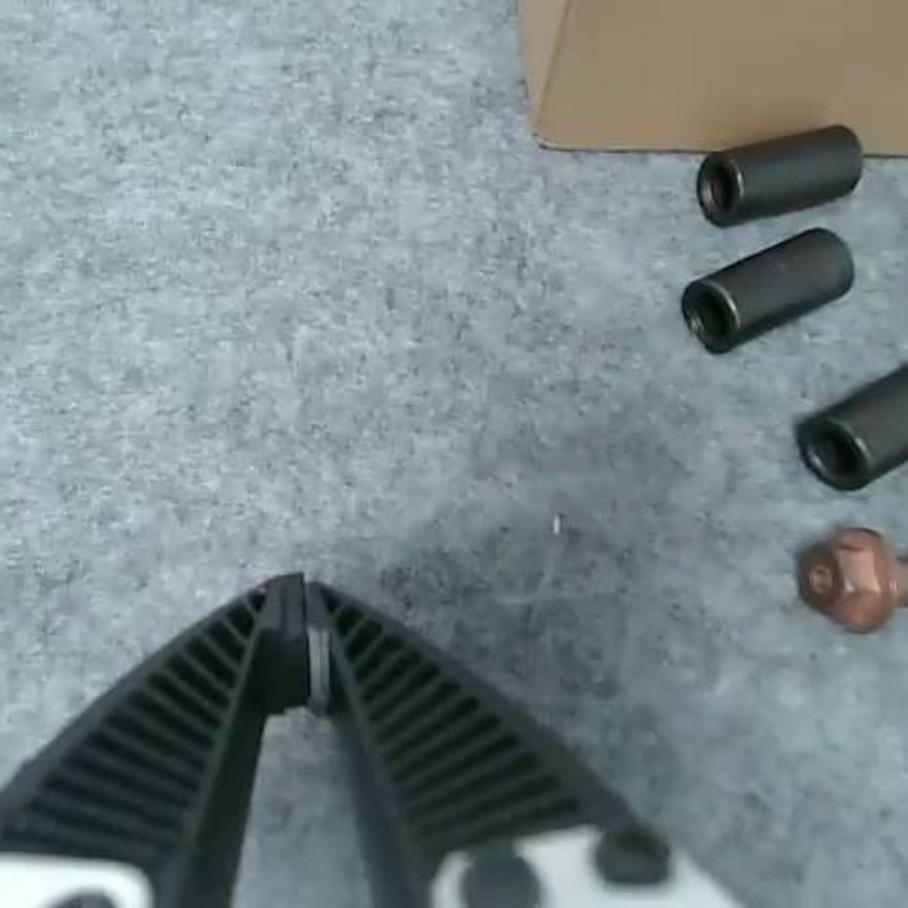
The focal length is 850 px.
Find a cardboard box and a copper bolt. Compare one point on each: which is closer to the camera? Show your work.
Cardboard box: at (627, 74), depth ≈ 20.6 cm
Copper bolt: at (854, 577), depth ≈ 16.1 cm
Depths: 16.1 < 20.6
Closer: copper bolt
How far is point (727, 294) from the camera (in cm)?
18.8
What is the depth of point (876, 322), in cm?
20.4
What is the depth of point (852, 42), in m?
0.195
